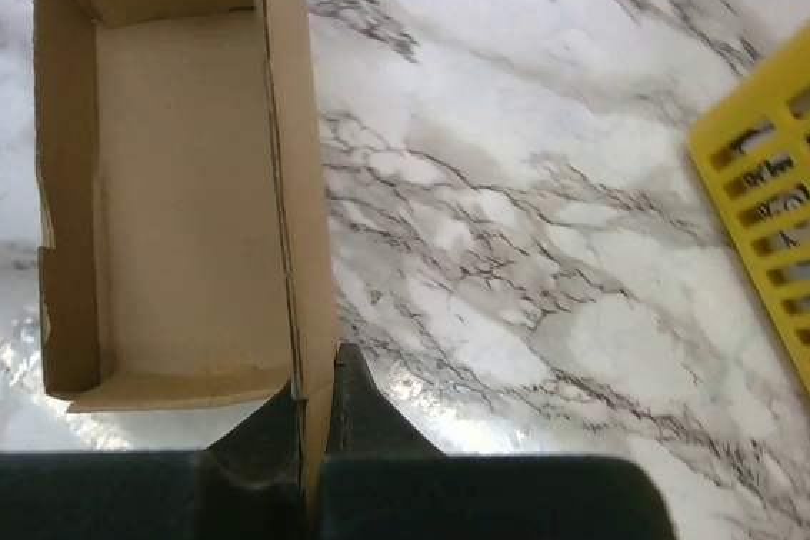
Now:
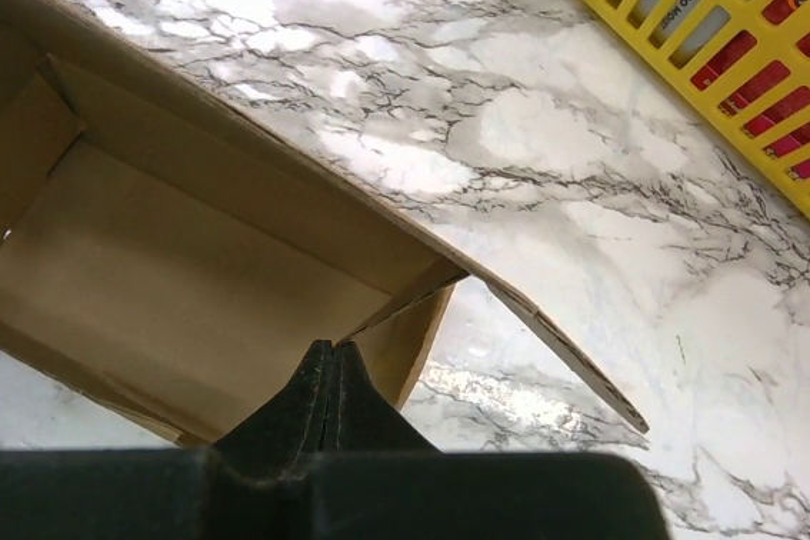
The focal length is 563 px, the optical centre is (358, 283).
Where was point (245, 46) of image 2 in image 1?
[365, 162]
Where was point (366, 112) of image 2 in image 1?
[464, 272]
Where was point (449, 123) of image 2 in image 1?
[543, 312]
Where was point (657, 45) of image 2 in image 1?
[789, 310]
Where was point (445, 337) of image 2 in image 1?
hidden
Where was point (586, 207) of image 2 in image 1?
[652, 447]
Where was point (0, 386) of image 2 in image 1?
[18, 437]
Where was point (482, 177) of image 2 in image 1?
[556, 381]
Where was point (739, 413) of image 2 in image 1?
out of view
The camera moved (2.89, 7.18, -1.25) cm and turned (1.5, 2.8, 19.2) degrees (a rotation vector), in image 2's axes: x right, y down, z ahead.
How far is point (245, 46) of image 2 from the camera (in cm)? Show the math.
Match in image 1: (365, 162)
Lens distortion: small
With the camera's turn undone = (365, 162) rotated by (-1.5, -2.8, -19.2) degrees = (300, 186)
Parallax in y = 186 - 46 = 140 px
Pixels from centre = 186 - 283 = -97 px
Depth = (focal length · move down - pixels from centre · move ahead) / parallax = (563 · 7.18 - (-97) · (-1.25)) / 140 = (4042.34 - 121.25) / 140 = 3921.09 / 140 = 28.0 cm
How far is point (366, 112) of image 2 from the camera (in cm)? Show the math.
Match in image 1: (464, 272)
Lens distortion: small
With the camera's turn undone = (464, 272) rotated by (-1.5, -2.8, -19.2) degrees = (429, 257)
Parallax in y = 257 - 112 = 145 px
Pixels from centre = 257 - 283 = -26 px
Depth = (focal length · move down - pixels from centre · move ahead) / parallax = (563 · 7.18 - (-26) · (-1.25)) / 145 = (4042.34 - 32.5) / 145 = 4009.84 / 145 = 27.7 cm
